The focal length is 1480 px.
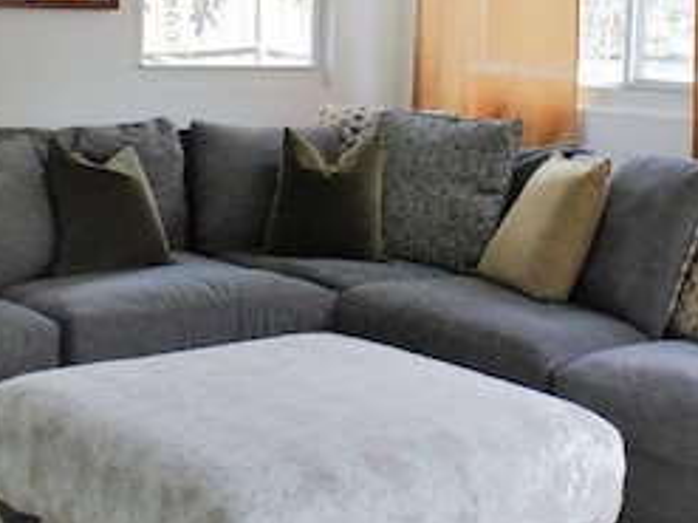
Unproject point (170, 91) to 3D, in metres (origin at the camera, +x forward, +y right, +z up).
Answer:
(5.48, -0.65, 0.63)

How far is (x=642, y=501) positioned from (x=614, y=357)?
0.36m

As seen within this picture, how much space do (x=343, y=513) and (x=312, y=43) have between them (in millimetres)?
3355

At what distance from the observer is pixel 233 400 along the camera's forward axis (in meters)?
3.22

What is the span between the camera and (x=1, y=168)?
4.43 m

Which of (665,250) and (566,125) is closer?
(665,250)

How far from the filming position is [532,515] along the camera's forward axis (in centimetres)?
312

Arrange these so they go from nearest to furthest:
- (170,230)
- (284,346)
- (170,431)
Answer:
(170,431)
(284,346)
(170,230)

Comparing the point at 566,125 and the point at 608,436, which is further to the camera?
the point at 566,125

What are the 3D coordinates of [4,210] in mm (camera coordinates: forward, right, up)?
(4318, -986, 149)

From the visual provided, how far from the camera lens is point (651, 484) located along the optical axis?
3599 mm

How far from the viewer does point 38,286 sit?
4.26m

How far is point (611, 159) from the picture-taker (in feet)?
15.0

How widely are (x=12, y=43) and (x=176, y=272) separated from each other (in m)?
1.15

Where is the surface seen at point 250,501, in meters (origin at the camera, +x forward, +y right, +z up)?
(2.75, -0.18, -0.43)

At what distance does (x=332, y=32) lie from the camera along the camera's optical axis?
588 cm

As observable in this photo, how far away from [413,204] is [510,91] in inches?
32.6

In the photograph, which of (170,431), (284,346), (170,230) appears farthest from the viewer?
(170,230)

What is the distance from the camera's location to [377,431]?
3.04 m

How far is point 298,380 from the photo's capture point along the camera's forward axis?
3.38m

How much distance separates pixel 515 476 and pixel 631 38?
256 centimetres

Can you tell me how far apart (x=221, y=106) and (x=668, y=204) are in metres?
2.11
